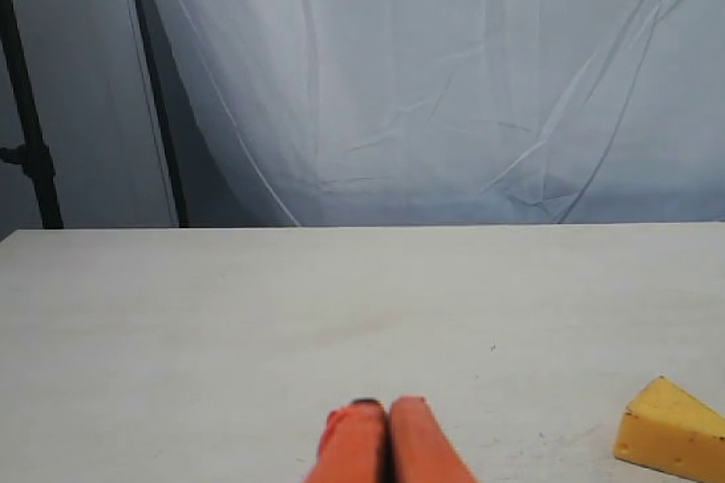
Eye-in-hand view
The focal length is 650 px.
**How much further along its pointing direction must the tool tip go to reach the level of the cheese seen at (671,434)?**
20.5 centimetres.

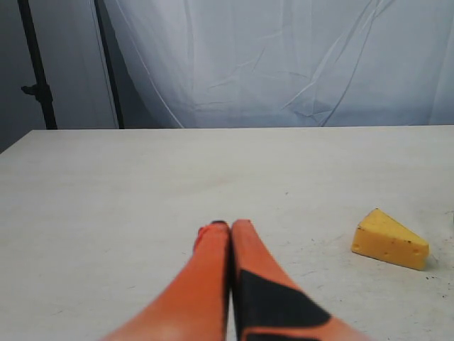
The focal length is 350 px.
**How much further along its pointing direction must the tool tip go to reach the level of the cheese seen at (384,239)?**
20.4 centimetres.

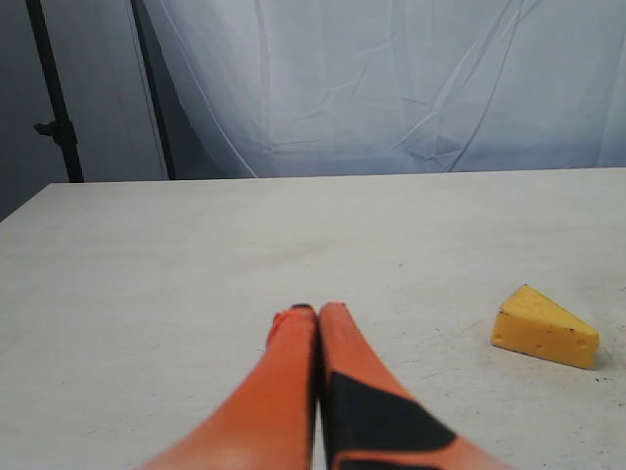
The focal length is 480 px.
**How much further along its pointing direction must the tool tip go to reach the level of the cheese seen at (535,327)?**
20.4 centimetres.

